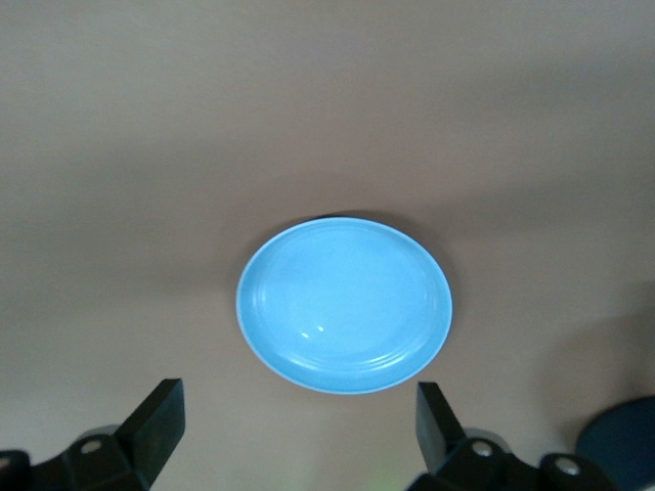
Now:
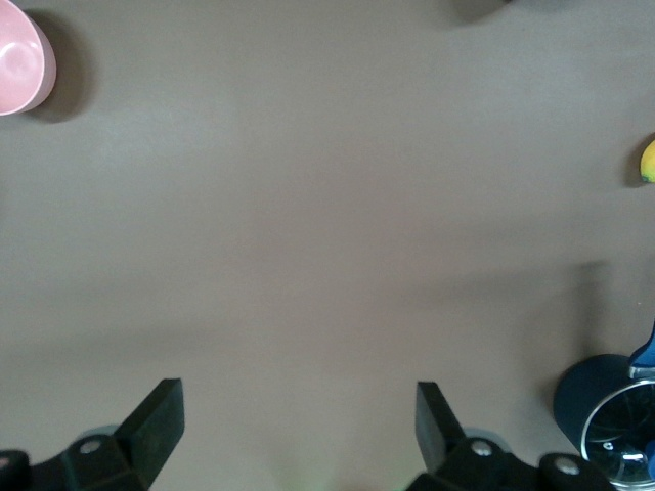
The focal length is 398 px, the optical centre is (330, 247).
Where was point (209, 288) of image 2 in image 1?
[104, 313]
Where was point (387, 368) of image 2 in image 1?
[354, 404]
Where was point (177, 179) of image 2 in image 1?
[15, 169]
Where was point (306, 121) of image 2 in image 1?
[191, 66]
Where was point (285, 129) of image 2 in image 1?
[158, 82]
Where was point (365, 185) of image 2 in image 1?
[302, 171]
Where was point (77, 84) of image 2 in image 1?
out of view
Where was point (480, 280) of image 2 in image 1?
[486, 304]
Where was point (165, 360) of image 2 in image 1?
[75, 390]
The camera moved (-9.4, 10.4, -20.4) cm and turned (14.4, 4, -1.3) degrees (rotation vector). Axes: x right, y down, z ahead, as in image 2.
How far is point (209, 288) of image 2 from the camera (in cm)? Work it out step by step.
In image 1: (104, 313)
Lens distortion: small
With the camera's turn undone = (104, 313) rotated by (-14.4, -4, 1.3) degrees = (43, 422)
Disparity in x = 43 − 209 = -166 px
Pixels from centre = 43 − 330 = -287 px
Depth = (focal length × move right − pixels from centre × move ahead) / disparity = (398 × (-9.4) − (-287) × (-20.4)) / (-166) = (-3741.2 − 5854.8) / (-166) = -9596 / (-166) = 57.8 cm
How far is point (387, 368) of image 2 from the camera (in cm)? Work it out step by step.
In image 1: (354, 404)
Lens distortion: small
With the camera's turn undone = (354, 404) rotated by (-14.4, -4, 1.3) degrees = (322, 535)
Disparity in y = 535 − 368 = 167 px
Pixels from centre = 535 − 247 = 288 px
Depth = (focal length × move down − pixels from centre × move ahead) / disparity = (398 × 10.4 − 288 × (-20.4)) / 167 = (4139.2 − (-5875.2)) / 167 = 10014.4 / 167 = 60.0 cm
